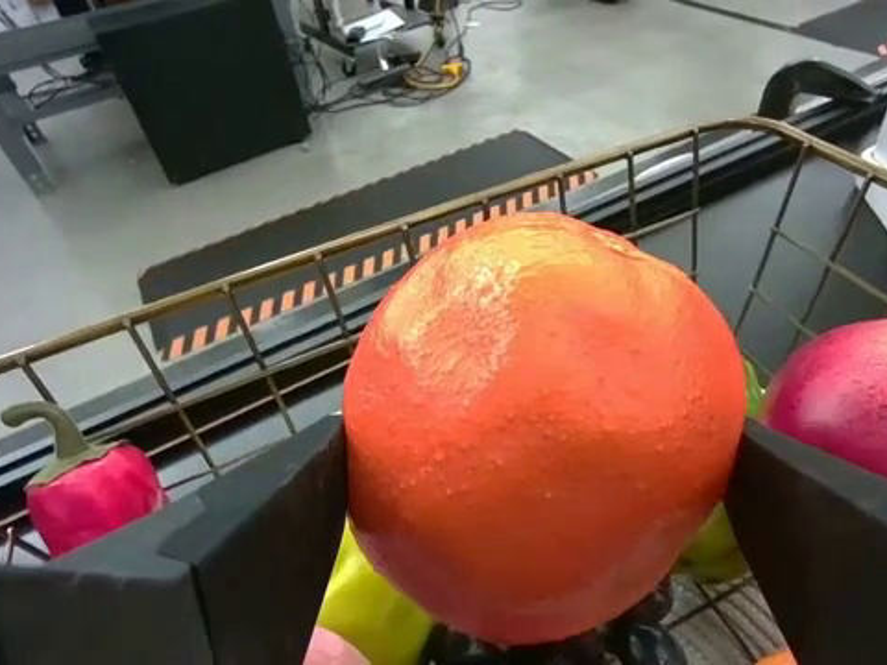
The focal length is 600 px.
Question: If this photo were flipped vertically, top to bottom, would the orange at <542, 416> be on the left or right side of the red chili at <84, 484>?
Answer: right

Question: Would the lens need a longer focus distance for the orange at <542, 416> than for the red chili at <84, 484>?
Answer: no

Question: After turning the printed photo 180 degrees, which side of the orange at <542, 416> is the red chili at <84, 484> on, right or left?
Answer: right

